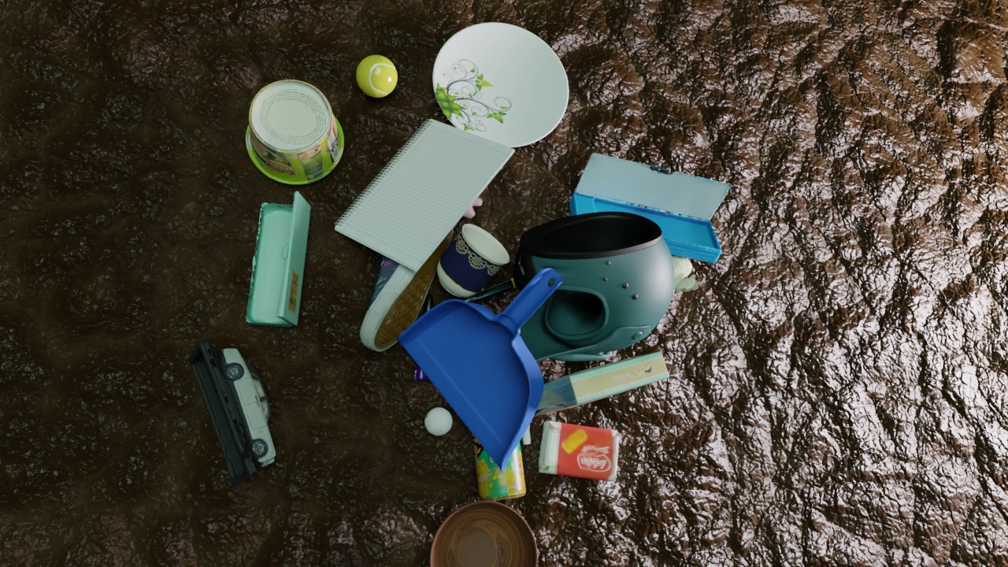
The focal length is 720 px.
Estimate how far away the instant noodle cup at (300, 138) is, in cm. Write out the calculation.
Opposite edges: (294, 79), (294, 184)
True size ≈ 15.9 cm
Apparent size = 184 - 79 = 105 px
Distance = focal length · true size / apparent size = 720 · 15.9 / 105 = 109.0 cm
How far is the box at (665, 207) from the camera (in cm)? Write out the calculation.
Opposite edges: (570, 205), (718, 241)
True size ≈ 24.4 cm
Apparent size = √((718 - 570)² + (241 - 205)²) = 152 px
Distance = focal length · true size / apparent size = 720 · 24.4 / 152 = 115.6 cm
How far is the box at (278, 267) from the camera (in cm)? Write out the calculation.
Opposite edges: (295, 192), (279, 326)
True size ≈ 19.5 cm
Apparent size = √((295 - 279)² + (326 - 192)²) = 135 px
Distance = focal length · true size / apparent size = 720 · 19.5 / 135 = 104.0 cm
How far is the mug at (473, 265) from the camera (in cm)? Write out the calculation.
Opposite edges: (491, 235), (449, 293)
True size ≈ 10.9 cm
Apparent size = √((491 - 449)² + (293 - 235)²) = 72 px
Distance = focal length · true size / apparent size = 720 · 10.9 / 72 = 109.0 cm
